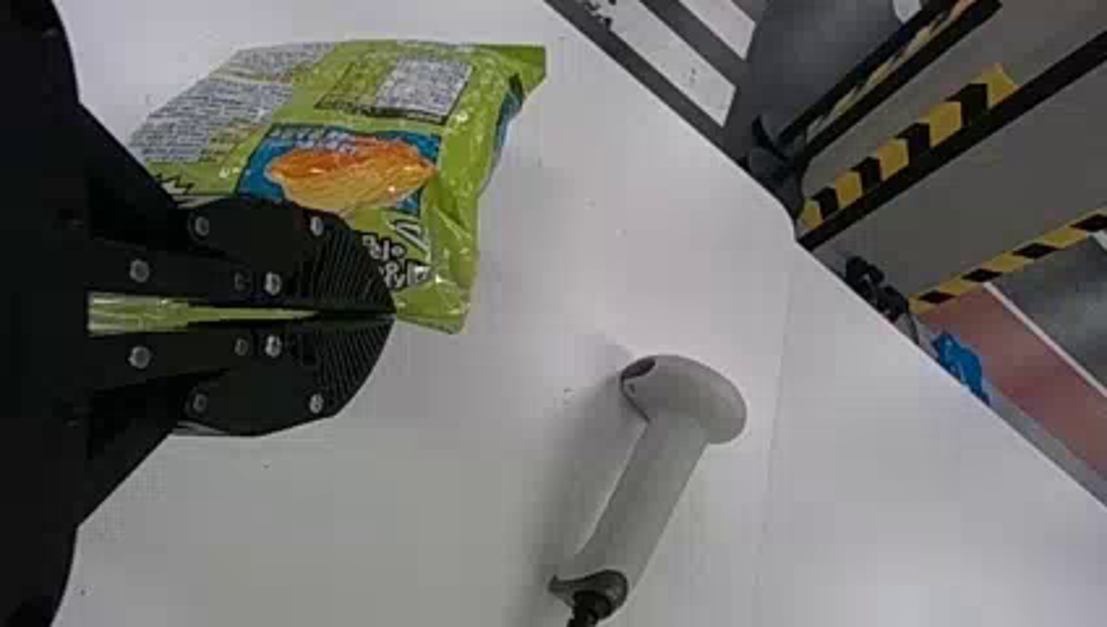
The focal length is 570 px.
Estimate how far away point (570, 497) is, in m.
0.332
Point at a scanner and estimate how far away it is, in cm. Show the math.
Pixel: (651, 468)
Edges: (552, 592), (706, 366)
Apparent size = √((706 - 552)² + (592 - 366)²) = 273 px
Physical size ≈ 14.7 cm
Depth = focal length × physical size / apparent size = 570 × 14.7 / 273 = 30.7 cm
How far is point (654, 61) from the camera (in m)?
2.329
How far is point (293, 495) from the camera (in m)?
0.262
